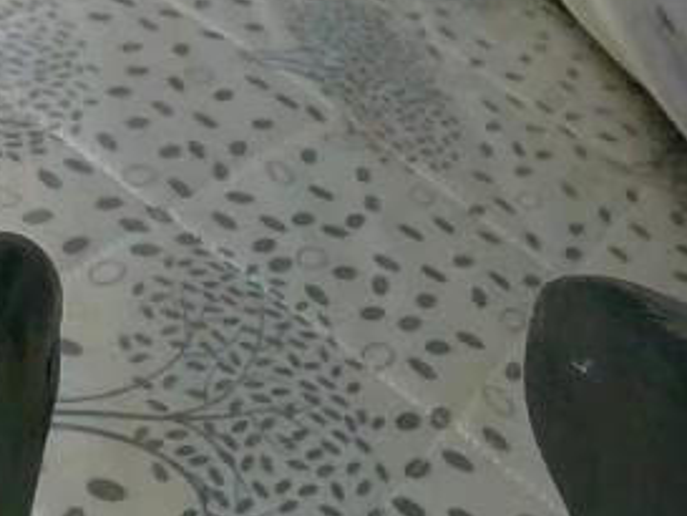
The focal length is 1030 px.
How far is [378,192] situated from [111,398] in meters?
0.135

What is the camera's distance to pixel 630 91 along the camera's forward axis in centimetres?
47.9

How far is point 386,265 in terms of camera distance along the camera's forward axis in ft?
1.059

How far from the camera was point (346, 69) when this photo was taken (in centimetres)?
40.1

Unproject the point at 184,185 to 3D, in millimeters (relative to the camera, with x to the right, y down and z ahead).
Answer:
(-49, -23, 315)

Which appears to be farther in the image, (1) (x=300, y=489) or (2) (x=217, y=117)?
(2) (x=217, y=117)

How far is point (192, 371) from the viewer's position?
0.263 meters

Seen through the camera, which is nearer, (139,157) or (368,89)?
(139,157)

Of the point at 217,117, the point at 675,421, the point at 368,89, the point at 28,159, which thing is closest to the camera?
the point at 675,421

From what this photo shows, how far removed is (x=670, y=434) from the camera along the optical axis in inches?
3.05

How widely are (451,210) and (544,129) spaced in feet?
0.290

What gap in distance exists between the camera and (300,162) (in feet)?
1.134

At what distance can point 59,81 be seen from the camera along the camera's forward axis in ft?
1.084

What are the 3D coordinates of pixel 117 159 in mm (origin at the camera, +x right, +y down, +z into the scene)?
(-70, -30, 312)

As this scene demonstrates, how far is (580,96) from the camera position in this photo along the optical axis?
1.503 feet

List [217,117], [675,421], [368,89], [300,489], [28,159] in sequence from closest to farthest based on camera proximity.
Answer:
1. [675,421]
2. [300,489]
3. [28,159]
4. [217,117]
5. [368,89]

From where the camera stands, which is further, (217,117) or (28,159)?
(217,117)

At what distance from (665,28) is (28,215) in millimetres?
238

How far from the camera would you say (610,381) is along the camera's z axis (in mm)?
89

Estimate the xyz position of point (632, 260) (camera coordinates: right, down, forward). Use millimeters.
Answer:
(102, 1, 378)

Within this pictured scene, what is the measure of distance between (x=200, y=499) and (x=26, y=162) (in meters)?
0.120

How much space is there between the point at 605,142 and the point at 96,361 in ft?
0.851

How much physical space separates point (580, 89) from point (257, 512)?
11.34 inches
